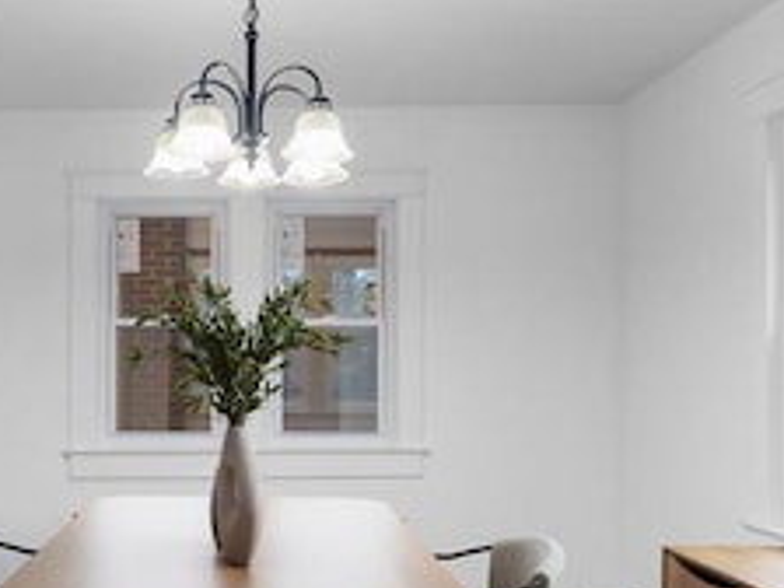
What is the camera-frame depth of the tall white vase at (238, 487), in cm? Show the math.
Edge pixels: (235, 424), (235, 567)
Real size parallel to the image plane ≈ 39.1 cm
Size in the image = 567 - 424 = 143 px
Focal length ≈ 1140 px
Depth = focal length * real size / size in the image = 1140 * 39.1 / 143 = 311.7 cm
